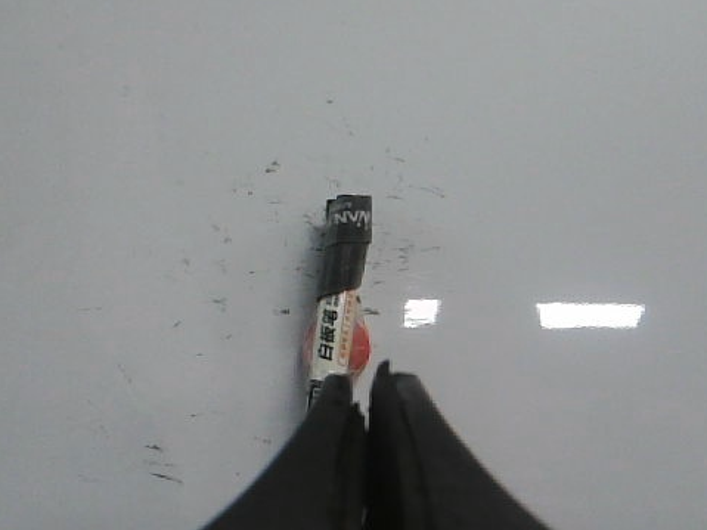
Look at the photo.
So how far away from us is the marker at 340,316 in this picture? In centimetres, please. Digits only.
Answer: 30.4
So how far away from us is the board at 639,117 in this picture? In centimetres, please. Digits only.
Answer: 34.4
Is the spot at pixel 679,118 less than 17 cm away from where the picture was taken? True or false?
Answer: False.
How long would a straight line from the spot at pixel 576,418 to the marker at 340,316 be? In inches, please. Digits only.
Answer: 4.7
